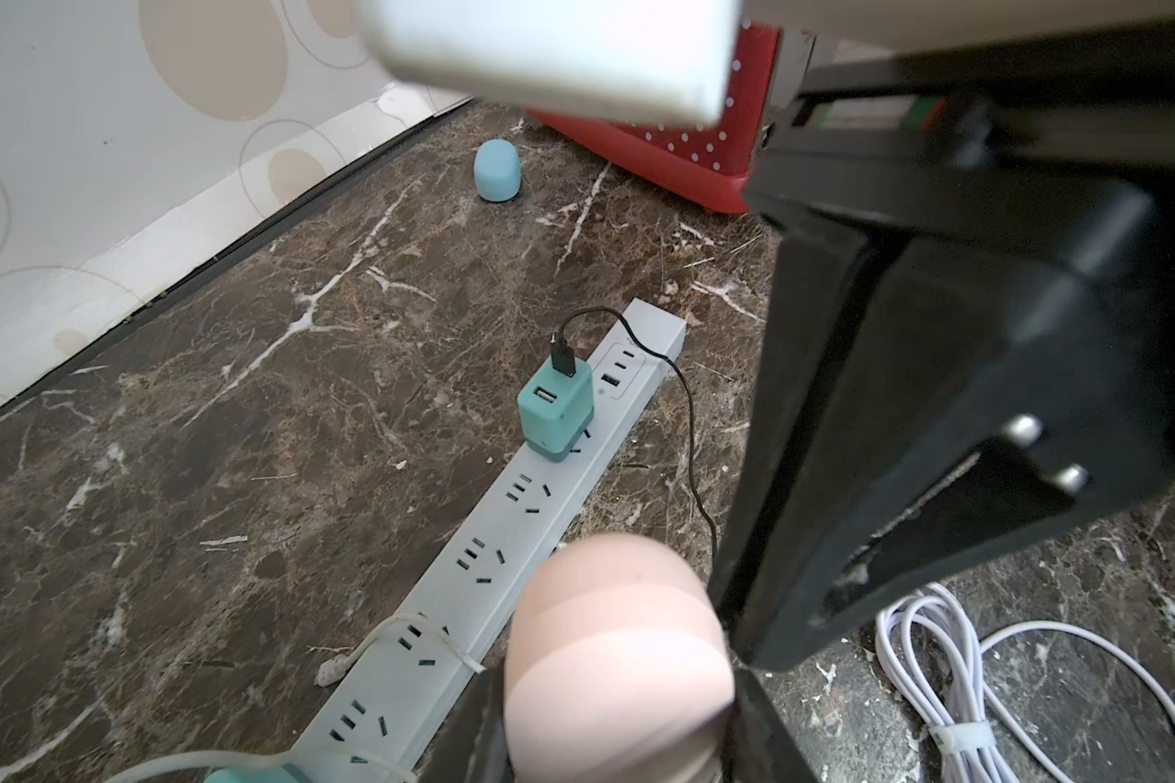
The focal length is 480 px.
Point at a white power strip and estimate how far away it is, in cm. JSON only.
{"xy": [387, 709], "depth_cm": 21.5}
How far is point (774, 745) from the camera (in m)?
0.071
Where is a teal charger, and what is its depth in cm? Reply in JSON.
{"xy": [552, 399], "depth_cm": 24.4}
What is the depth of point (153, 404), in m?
0.325
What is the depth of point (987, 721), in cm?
23.3
